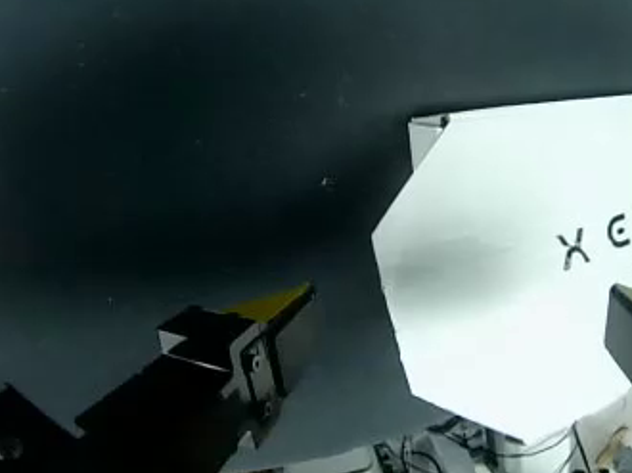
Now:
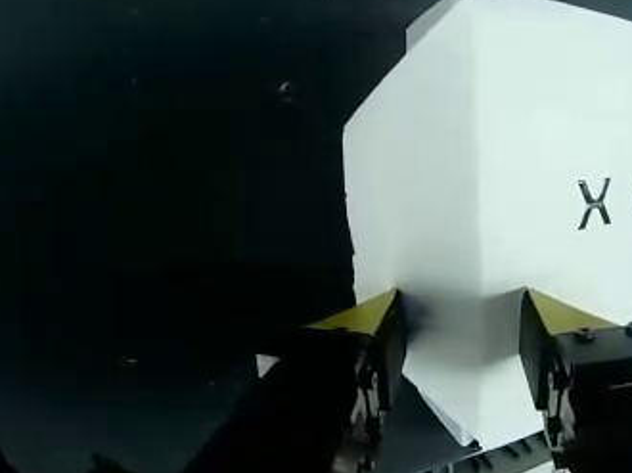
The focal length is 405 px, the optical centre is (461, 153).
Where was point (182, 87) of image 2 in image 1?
[259, 213]
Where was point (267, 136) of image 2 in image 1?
[326, 236]
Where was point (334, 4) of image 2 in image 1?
[355, 135]
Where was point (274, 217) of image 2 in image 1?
[339, 284]
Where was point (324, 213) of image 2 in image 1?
[371, 276]
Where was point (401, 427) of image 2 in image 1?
hidden
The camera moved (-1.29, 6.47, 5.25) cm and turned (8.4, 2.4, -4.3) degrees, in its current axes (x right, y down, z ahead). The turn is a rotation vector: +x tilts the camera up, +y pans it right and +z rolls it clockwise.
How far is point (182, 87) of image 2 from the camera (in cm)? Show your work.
Same point in image 1: (259, 213)
Lens distortion: too large to triangulate
Depth by eye: about 10.5 cm
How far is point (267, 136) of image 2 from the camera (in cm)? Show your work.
Same point in image 1: (326, 236)
Lens distortion: too large to triangulate
Depth by eye: about 11.8 cm
